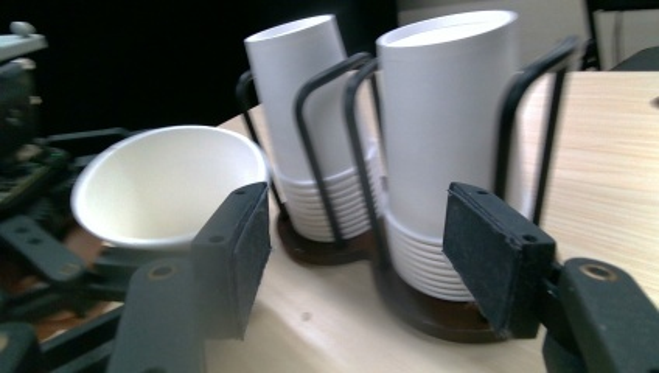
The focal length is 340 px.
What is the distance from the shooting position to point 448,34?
0.419 feet

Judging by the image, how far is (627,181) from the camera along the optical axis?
0.799ft

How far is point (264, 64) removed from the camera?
188 mm

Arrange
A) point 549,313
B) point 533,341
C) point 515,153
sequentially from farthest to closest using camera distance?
1. point 533,341
2. point 515,153
3. point 549,313

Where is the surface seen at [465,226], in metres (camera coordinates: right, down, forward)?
(0.036, 0.011, 0.089)

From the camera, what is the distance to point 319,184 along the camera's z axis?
0.685ft

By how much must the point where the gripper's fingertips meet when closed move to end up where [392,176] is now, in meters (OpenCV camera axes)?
(0.023, -0.011, 0.057)

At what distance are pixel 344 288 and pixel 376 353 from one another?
5.0 cm

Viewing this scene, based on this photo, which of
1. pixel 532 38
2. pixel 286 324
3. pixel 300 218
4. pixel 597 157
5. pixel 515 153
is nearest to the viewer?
pixel 515 153

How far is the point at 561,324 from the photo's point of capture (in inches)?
2.55

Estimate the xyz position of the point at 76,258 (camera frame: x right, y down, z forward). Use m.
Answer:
(-0.092, 0.027, 0.122)

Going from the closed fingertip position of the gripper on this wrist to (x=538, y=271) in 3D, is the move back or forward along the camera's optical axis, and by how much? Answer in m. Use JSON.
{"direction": "back", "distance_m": 0.043}

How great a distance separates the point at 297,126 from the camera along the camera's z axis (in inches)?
7.29

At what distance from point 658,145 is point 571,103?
105 mm

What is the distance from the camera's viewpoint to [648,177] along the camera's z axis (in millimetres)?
241

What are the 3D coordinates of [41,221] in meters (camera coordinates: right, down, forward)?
(-0.123, 0.015, 0.143)

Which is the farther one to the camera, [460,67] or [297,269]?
[297,269]

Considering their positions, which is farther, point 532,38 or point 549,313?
point 532,38

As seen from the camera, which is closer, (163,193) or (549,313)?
(549,313)

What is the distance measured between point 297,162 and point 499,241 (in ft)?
0.514

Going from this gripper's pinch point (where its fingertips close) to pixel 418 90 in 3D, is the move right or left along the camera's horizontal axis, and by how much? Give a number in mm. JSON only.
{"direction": "right", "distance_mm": 27}

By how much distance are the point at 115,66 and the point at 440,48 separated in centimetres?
79.9

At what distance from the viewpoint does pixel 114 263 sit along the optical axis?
12.0 cm

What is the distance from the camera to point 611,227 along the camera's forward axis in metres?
0.212

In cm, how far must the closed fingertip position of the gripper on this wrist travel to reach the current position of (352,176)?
10.8

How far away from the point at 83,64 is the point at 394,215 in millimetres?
773

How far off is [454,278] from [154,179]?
0.157 m
